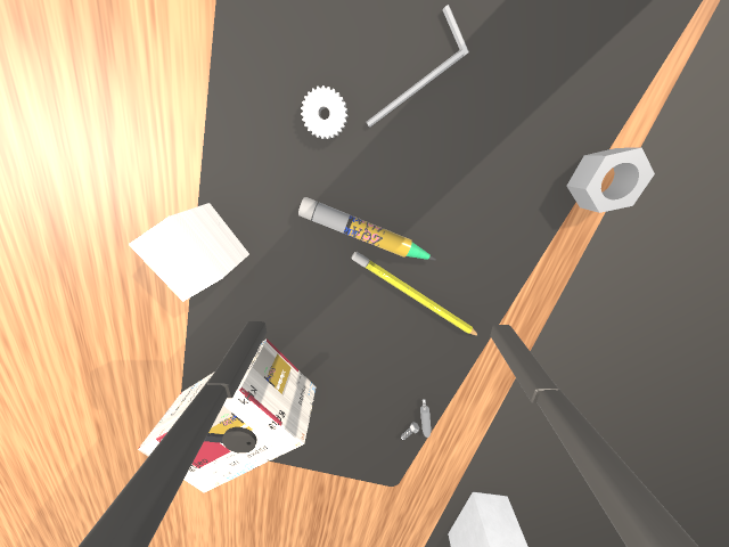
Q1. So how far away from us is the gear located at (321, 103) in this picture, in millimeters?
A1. 182 millimeters or so.

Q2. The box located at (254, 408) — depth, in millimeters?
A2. 219 millimeters, roughly.

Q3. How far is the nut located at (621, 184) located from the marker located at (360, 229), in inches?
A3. I get 7.6 inches.

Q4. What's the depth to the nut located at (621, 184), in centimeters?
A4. Close to 20.2 centimeters.

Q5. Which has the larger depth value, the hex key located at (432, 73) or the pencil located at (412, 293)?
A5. Probably the pencil.

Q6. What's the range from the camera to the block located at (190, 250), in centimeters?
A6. Roughly 18.2 centimeters.

